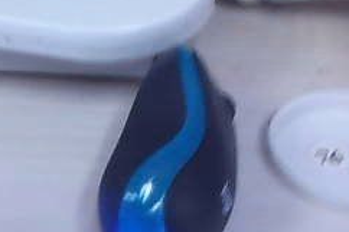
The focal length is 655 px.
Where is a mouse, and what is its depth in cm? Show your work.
Pixel: (172, 168)
Edge pixels: (115, 146), (234, 195)
Apparent size = sqrt((234 - 115)^2 + (195 - 146)^2) = 129 px
True size: about 4.3 cm
Distance = focal length * true size / apparent size = 655 * 4.3 / 129 = 21.8 cm
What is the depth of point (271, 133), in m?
0.29
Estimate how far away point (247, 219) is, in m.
0.26
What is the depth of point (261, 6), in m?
0.36
